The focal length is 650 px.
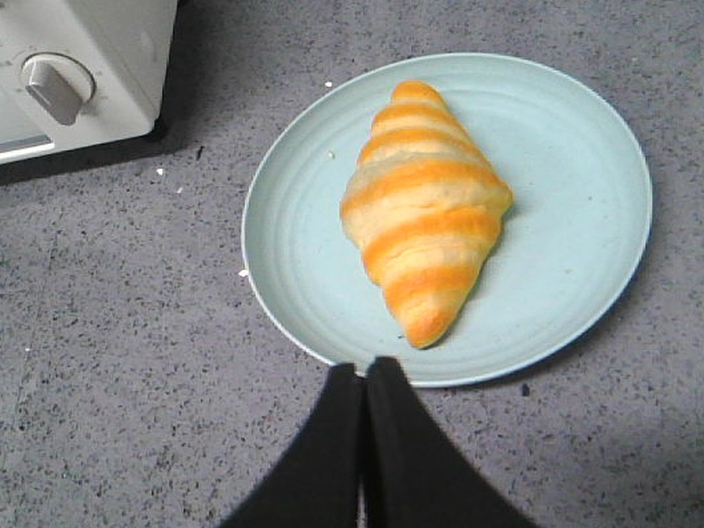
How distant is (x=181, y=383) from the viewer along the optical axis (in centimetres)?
33.1

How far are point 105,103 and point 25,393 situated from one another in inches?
6.37

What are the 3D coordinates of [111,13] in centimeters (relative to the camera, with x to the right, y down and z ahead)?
(-13.0, -13.6, 35.3)

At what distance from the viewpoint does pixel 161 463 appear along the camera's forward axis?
311 mm

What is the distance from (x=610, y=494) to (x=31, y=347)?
0.973 feet

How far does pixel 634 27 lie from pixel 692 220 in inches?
5.69

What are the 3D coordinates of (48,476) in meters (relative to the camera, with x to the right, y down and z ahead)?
(-0.143, 0.100, 0.320)

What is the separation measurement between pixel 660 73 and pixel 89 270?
34.6 cm

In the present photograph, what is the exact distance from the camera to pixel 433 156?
1.003 ft

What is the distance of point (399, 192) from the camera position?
0.303 metres

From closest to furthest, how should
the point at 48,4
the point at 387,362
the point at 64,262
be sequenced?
1. the point at 387,362
2. the point at 48,4
3. the point at 64,262

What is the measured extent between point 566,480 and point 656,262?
112 mm

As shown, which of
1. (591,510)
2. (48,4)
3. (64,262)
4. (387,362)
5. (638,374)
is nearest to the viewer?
(387,362)

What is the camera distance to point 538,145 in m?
0.353

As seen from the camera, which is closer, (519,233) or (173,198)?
(519,233)

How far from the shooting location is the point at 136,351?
348 mm

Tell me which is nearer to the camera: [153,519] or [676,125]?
[153,519]

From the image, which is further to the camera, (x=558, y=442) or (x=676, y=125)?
(x=676, y=125)

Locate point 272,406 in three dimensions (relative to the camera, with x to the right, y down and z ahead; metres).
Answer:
(-0.038, 0.067, 0.314)

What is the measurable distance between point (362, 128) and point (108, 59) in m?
0.144

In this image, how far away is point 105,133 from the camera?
392mm

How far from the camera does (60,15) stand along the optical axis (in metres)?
0.316

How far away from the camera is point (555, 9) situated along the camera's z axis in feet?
1.368
